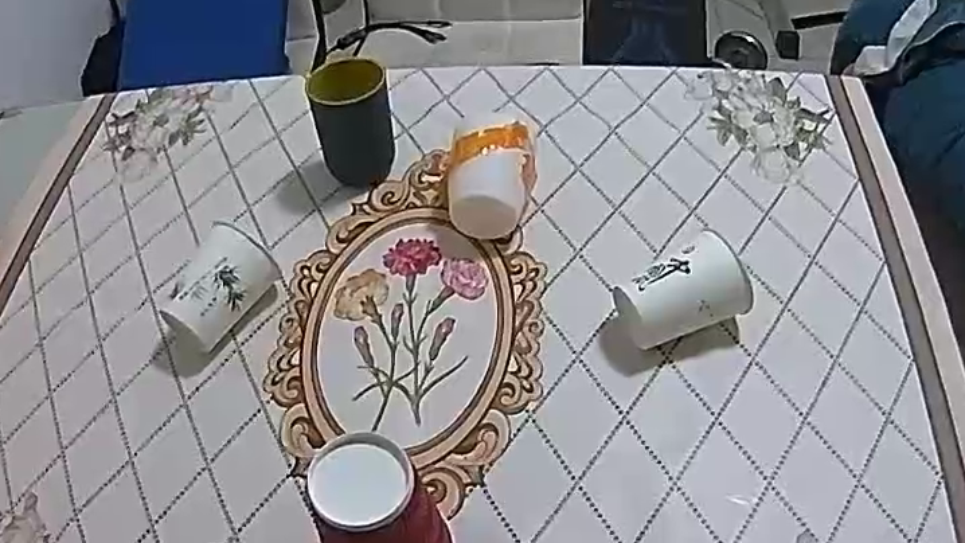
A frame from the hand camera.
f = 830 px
closer to viewer the dark green cup at (352, 121) vs the red cup at (381, 527) = red cup
breadth of the orange-and-white cup at (488, 178) (centimetres) = 8
camera-to-orange-and-white cup at (488, 178) distance (centimetres) = 67
